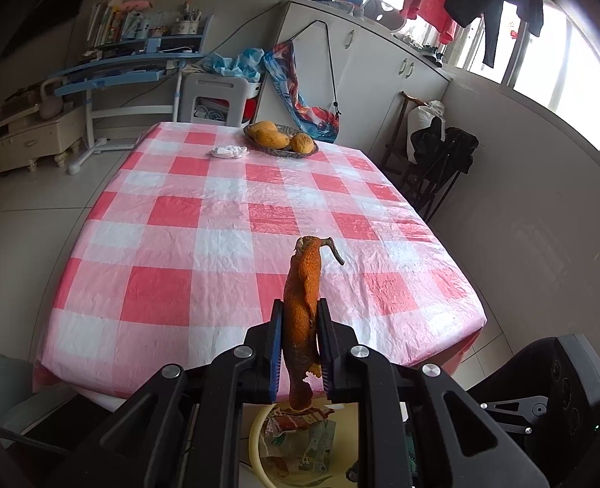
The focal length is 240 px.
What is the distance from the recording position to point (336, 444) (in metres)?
0.350

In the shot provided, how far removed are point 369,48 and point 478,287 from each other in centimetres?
151.6

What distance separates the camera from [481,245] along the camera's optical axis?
109.7 cm

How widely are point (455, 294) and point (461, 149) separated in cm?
104.0

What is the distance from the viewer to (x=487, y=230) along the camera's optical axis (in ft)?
3.480

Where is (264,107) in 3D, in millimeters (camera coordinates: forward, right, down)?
(1107, -189, -730)

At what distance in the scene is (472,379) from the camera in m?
0.683

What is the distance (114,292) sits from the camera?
0.467 ft

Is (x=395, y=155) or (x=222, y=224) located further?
(x=395, y=155)

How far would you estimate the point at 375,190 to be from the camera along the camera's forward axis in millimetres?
414

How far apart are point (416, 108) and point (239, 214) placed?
147.2 centimetres

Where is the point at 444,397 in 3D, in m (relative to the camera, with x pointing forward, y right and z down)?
(0.052, 0.045, 0.047)

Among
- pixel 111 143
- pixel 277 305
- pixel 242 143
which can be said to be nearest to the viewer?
pixel 277 305

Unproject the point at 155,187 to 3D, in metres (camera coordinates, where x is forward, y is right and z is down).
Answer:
(0.247, -0.177, -0.070)

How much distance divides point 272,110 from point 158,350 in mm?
1279

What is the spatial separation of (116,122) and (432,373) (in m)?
1.748

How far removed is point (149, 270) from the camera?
171mm

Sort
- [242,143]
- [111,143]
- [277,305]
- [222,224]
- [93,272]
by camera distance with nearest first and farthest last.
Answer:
[277,305], [93,272], [222,224], [242,143], [111,143]

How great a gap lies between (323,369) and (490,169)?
1.519 metres

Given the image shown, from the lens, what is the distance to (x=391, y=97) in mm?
1201

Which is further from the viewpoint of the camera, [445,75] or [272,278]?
[445,75]

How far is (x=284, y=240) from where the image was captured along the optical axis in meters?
0.250

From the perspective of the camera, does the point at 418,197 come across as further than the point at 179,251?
Yes
